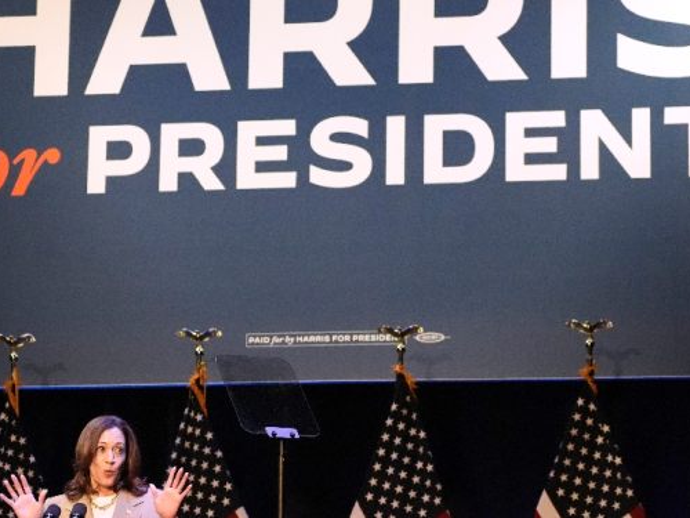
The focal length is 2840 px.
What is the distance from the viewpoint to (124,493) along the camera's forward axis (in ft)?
37.5

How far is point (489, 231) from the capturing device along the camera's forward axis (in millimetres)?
12425

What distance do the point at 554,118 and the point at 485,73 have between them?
16.0 inches

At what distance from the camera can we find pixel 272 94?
42.7 ft

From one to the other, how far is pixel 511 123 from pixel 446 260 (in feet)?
2.32

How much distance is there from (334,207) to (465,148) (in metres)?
0.65

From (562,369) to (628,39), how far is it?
1.58 m

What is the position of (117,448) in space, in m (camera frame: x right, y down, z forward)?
(-0.92, 0.76, 11.46)

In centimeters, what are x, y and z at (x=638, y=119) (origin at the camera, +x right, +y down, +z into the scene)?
(128, -61, 1244)

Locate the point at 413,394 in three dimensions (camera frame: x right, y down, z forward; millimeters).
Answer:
(291, 575, 12087)

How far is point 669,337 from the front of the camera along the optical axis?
1190 cm

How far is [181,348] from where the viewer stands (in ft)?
41.4

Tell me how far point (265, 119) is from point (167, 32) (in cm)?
70

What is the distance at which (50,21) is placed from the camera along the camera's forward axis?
13.5 m

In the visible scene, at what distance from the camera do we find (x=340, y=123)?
12867 millimetres

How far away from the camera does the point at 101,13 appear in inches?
530

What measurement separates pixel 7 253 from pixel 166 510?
2151mm

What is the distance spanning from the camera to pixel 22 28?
13.5 m
